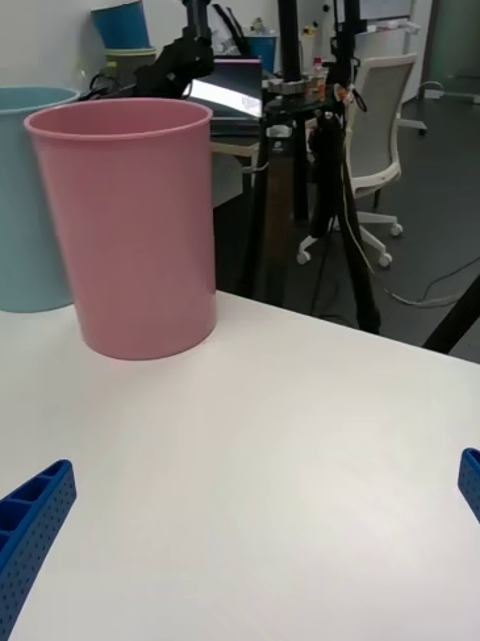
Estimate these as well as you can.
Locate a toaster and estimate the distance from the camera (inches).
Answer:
Not in the image.
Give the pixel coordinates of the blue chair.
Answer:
No blue chair in this image.
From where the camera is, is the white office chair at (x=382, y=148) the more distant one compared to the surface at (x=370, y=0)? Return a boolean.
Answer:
False
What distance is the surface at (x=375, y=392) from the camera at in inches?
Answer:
18.6
